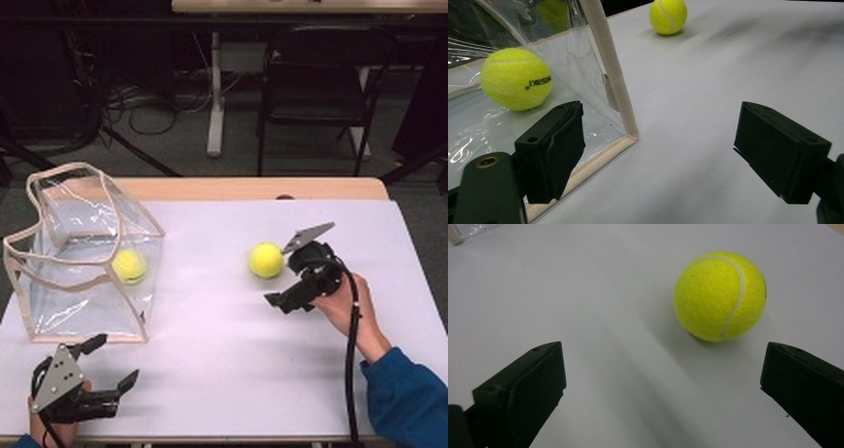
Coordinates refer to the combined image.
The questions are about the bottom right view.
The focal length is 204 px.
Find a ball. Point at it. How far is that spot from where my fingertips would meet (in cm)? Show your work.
Where the fingertips would meet: at (661, 347), depth ≈ 11.2 cm
Ball: at (720, 295), depth ≈ 12.5 cm
Ahead = object depth - fingertip depth = 12.5 - 11.2 = 1.3 cm
Right of the fingertips ≈ 3.7 cm
Down from the fingertips ≈ -3.1 cm
Distance = sqrt(ahead^2 + right^2 + down^2) = sqrt(1.3^2 + 3.7^2 + (-3.1)^2) = 5.0 cm
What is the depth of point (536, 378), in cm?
6.7
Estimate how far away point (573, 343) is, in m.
0.18
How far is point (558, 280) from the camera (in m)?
0.20
